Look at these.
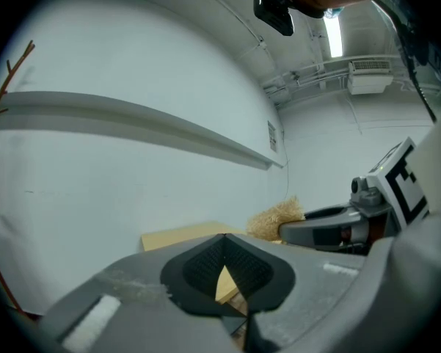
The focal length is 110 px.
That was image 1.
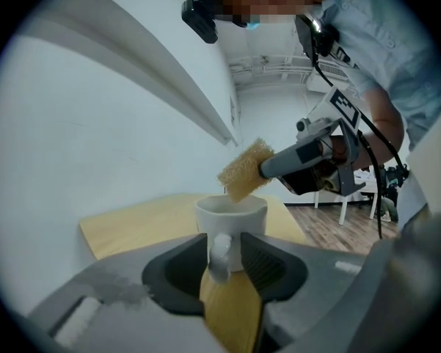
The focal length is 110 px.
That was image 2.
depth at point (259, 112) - 2145 mm
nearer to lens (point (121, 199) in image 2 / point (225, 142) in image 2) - Point (121, 199) in image 2
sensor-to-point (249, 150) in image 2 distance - 132 mm
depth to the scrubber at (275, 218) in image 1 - 138 mm
